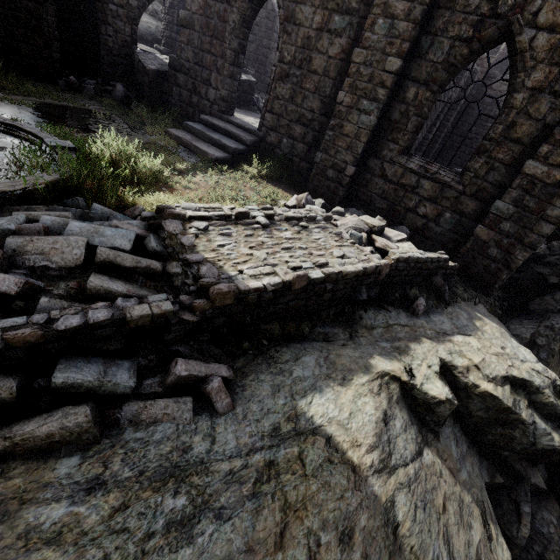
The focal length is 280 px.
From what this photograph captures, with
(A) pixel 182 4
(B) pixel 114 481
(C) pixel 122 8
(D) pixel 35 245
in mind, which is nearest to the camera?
(B) pixel 114 481

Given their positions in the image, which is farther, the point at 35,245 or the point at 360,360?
the point at 360,360

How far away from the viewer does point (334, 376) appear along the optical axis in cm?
376

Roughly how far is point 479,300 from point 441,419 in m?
4.44

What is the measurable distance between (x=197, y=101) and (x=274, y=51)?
450 inches

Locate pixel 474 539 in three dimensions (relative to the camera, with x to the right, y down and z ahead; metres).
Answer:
(2.46, 3.27, 3.53)

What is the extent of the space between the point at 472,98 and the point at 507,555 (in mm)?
27506

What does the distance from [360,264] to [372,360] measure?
1595 millimetres

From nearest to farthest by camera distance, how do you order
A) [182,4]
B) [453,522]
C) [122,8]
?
[453,522]
[122,8]
[182,4]

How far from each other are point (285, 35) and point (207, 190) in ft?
19.0

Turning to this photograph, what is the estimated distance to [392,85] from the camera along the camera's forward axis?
725 centimetres

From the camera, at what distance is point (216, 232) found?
424cm

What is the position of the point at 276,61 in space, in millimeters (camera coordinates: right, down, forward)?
(-125, -6950, 8914)

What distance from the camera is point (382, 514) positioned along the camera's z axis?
269 centimetres

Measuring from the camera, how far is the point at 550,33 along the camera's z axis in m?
5.74

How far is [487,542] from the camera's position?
3.70 metres

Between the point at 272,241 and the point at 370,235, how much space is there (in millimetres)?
3012

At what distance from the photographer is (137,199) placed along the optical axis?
17.4 ft

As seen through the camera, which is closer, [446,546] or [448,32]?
[446,546]

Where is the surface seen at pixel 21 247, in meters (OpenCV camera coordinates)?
(-2.74, -0.35, 2.97)

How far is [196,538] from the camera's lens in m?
2.08

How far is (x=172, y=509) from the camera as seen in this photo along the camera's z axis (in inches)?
84.9
